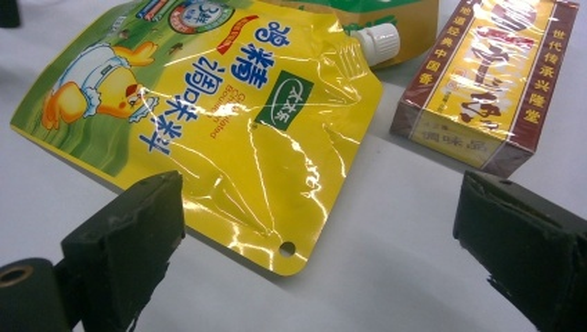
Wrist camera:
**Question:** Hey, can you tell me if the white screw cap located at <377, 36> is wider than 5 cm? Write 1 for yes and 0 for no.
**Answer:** 0

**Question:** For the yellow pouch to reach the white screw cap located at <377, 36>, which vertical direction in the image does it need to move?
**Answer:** Up.

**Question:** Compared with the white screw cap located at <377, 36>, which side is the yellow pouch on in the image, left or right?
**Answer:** Left.

